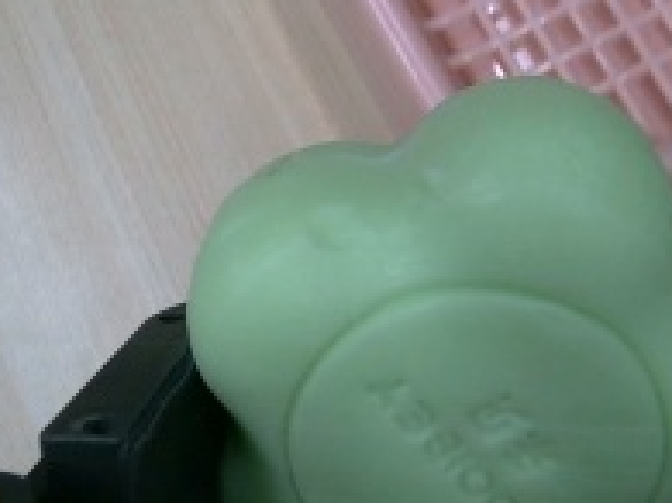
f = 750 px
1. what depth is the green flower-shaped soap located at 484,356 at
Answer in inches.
Approx. 2.5in.
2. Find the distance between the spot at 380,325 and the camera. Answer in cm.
Approx. 6.5cm.
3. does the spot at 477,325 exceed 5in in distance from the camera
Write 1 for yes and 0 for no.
0
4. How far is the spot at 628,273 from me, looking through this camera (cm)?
Approx. 6.3cm.
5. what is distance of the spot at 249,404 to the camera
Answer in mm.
Approx. 71mm.
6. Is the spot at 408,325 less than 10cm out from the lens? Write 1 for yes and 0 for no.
1
